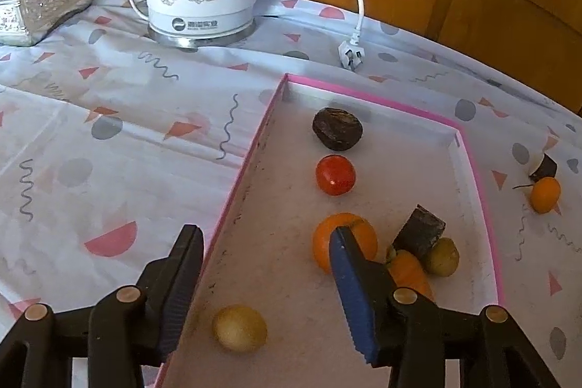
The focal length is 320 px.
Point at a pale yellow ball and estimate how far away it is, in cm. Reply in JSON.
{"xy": [240, 327], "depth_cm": 13.8}
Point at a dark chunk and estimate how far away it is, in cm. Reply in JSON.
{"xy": [419, 229], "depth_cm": 18.1}
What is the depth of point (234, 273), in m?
0.18
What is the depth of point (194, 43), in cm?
38.3
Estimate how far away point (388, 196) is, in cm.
23.8
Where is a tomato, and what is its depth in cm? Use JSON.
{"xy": [335, 175], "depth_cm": 22.1}
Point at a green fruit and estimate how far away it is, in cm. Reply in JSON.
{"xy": [443, 256], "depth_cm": 17.9}
